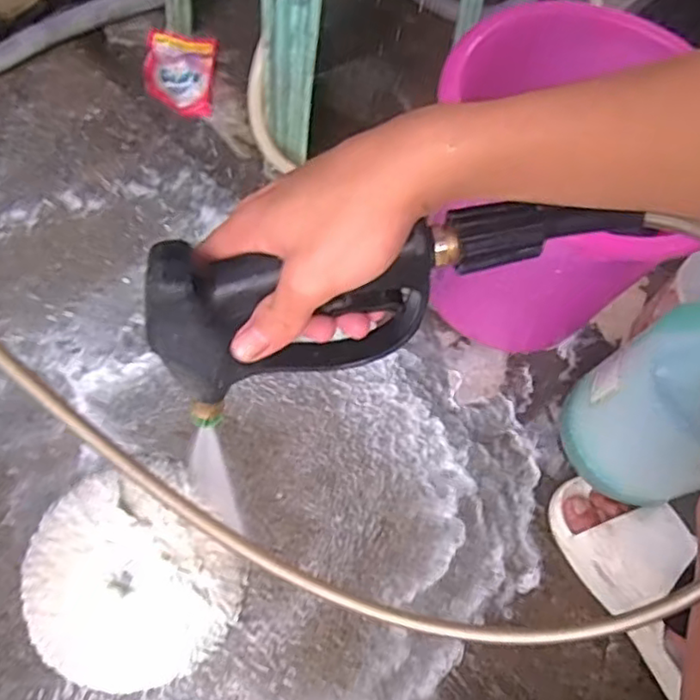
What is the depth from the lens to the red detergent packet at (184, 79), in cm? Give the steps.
Edges: (180, 33), (180, 116)
Actual size parallel to the image plane ≈ 11.2 cm
Size in pixels = 116 - 33 = 83 px
Focal length ≈ 660 px
Distance = focal length × actual size / size in pixels = 660 × 11.2 / 83 = 89.1 cm
